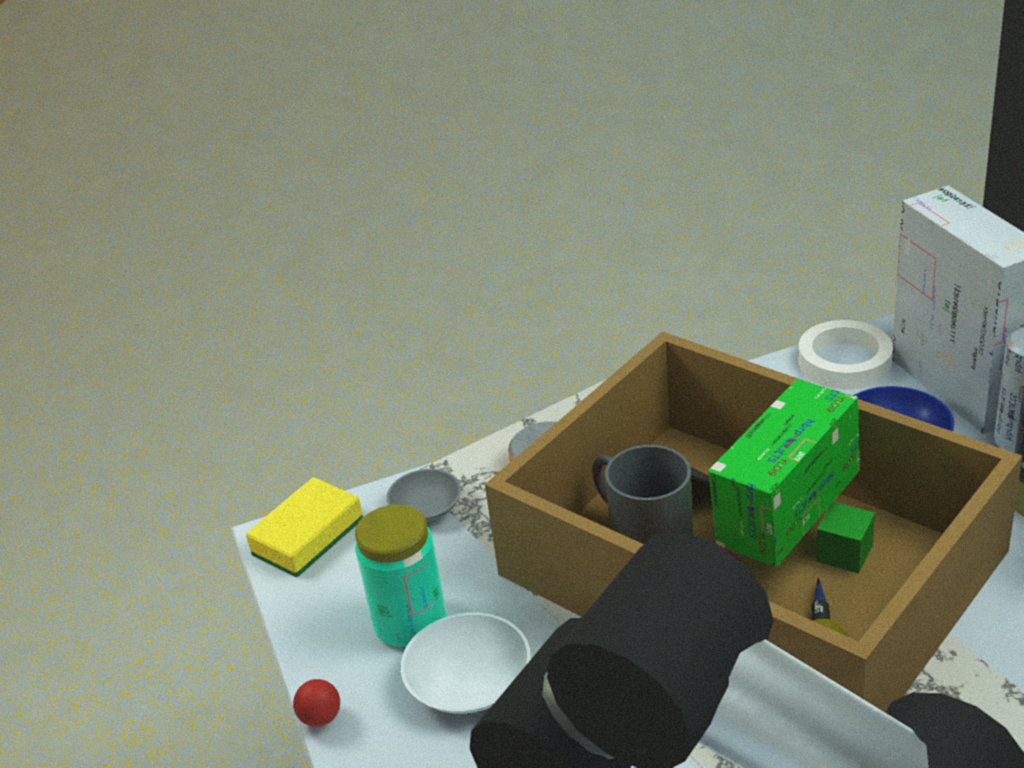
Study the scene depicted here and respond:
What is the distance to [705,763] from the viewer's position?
1.191 metres

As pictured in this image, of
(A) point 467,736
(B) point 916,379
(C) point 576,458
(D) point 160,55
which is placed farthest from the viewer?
(D) point 160,55

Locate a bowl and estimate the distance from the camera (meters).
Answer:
[426,492], 1.512 meters

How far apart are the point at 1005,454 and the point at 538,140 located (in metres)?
2.440

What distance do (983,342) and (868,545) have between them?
10.28 inches

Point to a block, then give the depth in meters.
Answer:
(845,537), 1.330 meters

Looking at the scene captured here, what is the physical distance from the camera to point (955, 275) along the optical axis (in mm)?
1455

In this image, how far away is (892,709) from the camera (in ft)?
3.272

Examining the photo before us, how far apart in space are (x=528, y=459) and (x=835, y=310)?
1.627 meters

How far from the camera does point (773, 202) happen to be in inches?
126.51

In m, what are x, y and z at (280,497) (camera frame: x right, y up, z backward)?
(-0.422, -0.207, -2.539)

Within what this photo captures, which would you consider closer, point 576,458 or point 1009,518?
point 1009,518

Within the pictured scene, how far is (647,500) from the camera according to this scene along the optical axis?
132.8 cm

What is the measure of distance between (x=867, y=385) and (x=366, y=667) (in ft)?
2.169

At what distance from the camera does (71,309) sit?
315.6cm

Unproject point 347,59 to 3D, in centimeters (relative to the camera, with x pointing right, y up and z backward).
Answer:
(-49.1, 96.9, -416.4)

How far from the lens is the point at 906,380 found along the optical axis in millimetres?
1591

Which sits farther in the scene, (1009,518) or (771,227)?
(771,227)

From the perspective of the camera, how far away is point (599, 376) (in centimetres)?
273.7
